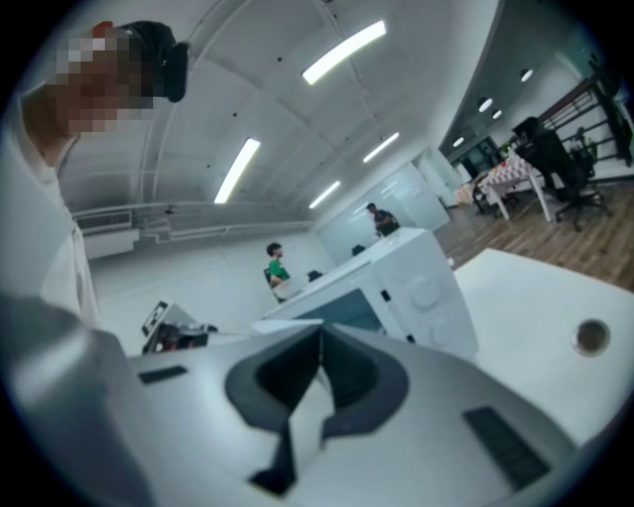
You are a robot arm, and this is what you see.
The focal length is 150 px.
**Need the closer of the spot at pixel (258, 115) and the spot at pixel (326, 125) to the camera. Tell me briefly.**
Closer: the spot at pixel (258, 115)

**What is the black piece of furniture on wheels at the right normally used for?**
Sitting at a desk

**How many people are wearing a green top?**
One

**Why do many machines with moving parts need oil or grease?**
It reduces friction and wear between the parts that rub together.

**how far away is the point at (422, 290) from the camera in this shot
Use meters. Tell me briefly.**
Close to 0.17 meters.

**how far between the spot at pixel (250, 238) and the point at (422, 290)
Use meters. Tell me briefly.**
Somewhere around 4.25 meters.

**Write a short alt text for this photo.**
A tilted fisheye view from a gripper shows a white-walled office with people, desks and long ceiling lights.

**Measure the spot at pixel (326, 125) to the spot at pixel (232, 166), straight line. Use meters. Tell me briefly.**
Just about 2.68 meters.

